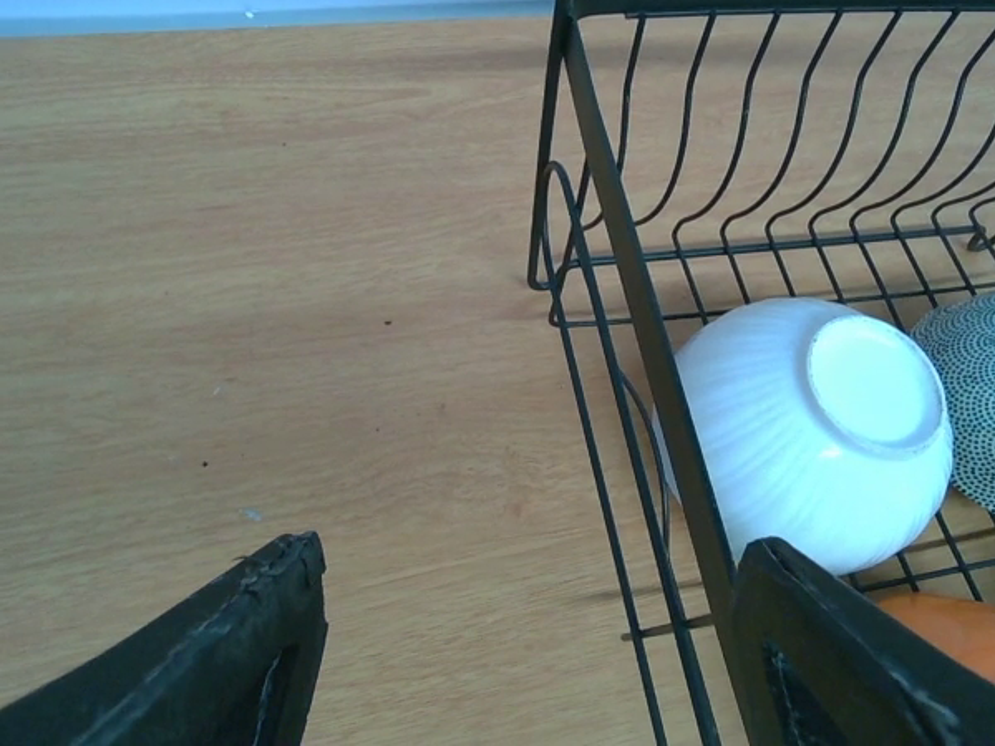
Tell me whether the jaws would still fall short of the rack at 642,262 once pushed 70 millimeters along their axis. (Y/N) Y.
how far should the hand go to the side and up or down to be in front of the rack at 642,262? Right 27 millimeters and up 20 millimeters.
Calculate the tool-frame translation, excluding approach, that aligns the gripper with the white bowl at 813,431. Right 97 millimeters and down 53 millimeters.
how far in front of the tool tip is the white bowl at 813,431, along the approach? 119 millimeters.
